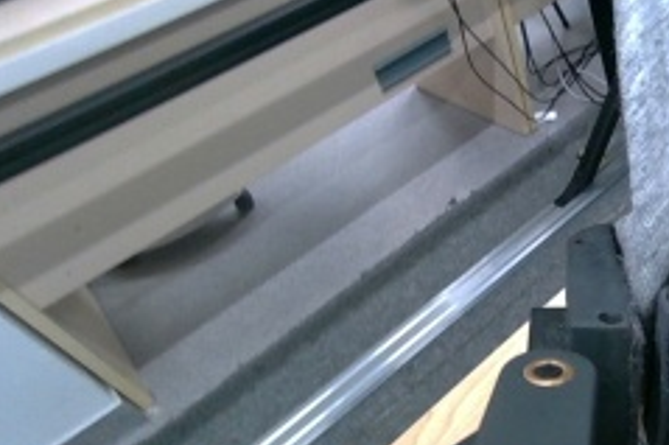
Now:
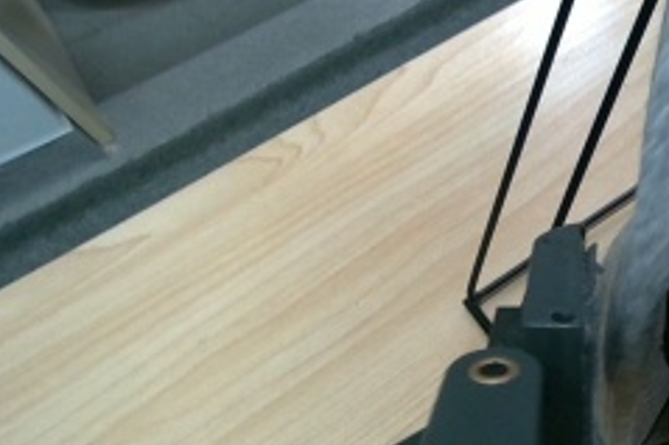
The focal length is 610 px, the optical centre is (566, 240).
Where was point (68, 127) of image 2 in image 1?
[117, 400]
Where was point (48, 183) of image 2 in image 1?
out of view
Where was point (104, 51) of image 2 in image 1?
[142, 318]
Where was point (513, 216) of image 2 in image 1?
out of view
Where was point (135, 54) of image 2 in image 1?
[170, 317]
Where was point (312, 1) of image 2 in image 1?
[321, 246]
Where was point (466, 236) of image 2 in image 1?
out of view
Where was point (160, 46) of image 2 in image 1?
[191, 306]
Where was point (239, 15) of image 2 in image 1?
[258, 268]
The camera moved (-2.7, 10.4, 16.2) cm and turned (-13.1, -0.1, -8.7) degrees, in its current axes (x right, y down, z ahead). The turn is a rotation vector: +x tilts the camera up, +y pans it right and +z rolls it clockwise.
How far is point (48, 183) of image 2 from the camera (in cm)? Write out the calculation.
Match in image 1: out of view, so can't triangulate
Depth ~ 110.1 cm
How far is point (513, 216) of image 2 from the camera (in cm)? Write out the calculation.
Match in image 1: out of view, so can't triangulate
Depth ~ 28.4 cm
